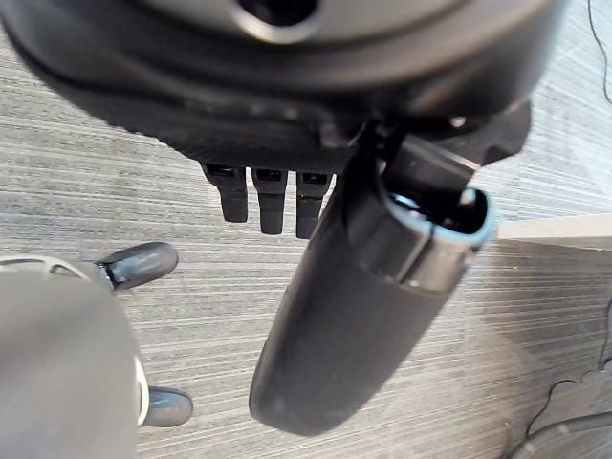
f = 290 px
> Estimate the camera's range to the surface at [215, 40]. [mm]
41 millimeters.
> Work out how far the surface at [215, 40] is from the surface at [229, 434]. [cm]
77 centimeters.
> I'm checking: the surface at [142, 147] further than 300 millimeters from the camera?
Yes.
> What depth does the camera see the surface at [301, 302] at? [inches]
3 inches.
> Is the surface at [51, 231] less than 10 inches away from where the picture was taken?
No.
